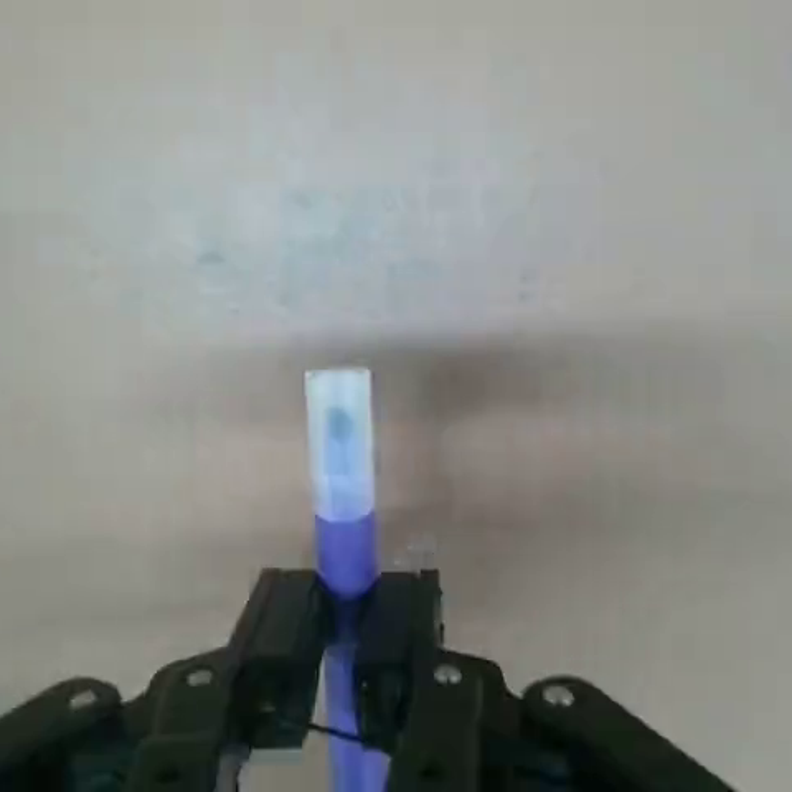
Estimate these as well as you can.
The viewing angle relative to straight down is 9 degrees.
